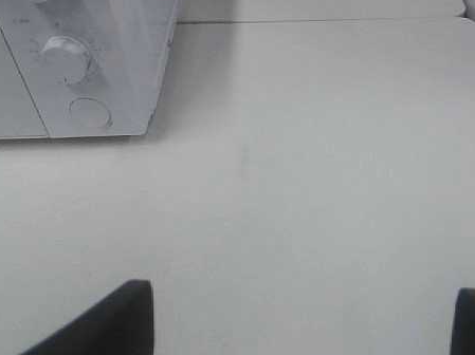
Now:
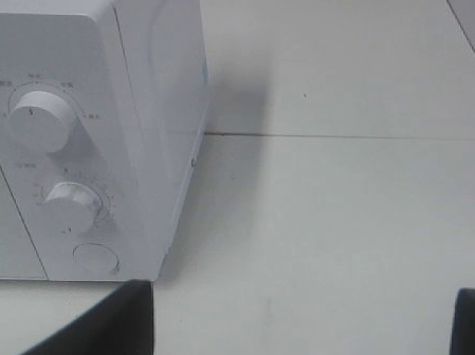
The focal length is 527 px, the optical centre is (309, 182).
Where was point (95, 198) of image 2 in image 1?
[85, 50]
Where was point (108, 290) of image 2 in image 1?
[103, 147]
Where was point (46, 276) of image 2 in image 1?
[46, 133]
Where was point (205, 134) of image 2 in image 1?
[179, 23]
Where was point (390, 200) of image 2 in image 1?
[351, 68]
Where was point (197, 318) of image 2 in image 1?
[184, 163]
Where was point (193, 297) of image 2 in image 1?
[178, 149]
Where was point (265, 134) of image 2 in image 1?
[234, 21]
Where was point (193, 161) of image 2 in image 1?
[169, 42]
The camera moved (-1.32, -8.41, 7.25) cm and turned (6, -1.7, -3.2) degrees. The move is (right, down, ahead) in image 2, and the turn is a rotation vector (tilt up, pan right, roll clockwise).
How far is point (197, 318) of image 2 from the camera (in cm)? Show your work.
In image 1: (184, 163)
Lens distortion: small
Without the rotation = (184, 163) rotated by (-6, 1.7, 3.2) degrees = (200, 212)
Disparity in y = 212 − 318 = -106 px
Pixels from centre = 212 − 182 = 30 px
Depth = (focal length × move down − pixels from centre × move ahead) / disparity = (527 × (-8.41) − 30 × 7.25) / (-106) = (-4432.07 − 217.5) / (-106) = -4649.57 / (-106) = 43.9 cm
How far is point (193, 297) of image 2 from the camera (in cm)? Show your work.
In image 1: (178, 149)
Lens distortion: small
Without the rotation = (178, 149) rotated by (-6, 1.7, 3.2) degrees = (195, 197)
Disparity in y = 197 − 297 = -100 px
Pixels from centre = 197 − 182 = 15 px
Depth = (focal length × move down − pixels from centre × move ahead) / disparity = (527 × (-8.41) − 15 × 7.25) / (-100) = (-4432.07 − 108.75) / (-100) = -4540.82 / (-100) = 45.4 cm
